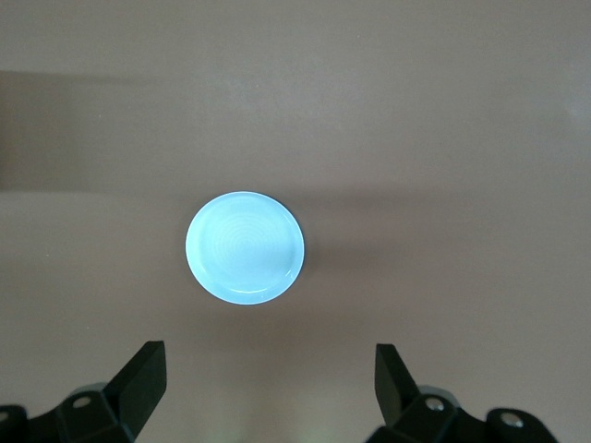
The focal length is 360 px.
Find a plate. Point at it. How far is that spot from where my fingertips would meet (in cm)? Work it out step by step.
Where the fingertips would meet: pixel (274, 353), depth ≈ 16.4 cm
Plate: pixel (245, 239), depth ≈ 57.1 cm
Ahead = object depth - fingertip depth = 57.1 - 16.4 = 40.7 cm
Right of the fingertips ≈ -7.3 cm
Down from the fingertips ≈ -3.3 cm
Straight-line distance = sqrt(ahead^2 + right^2 + down^2) = sqrt(40.7^2 + (-7.3)^2 + (-3.3)^2) = 41.5 cm
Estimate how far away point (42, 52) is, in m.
0.511
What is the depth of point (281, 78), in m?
0.520
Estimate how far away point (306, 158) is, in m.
0.546
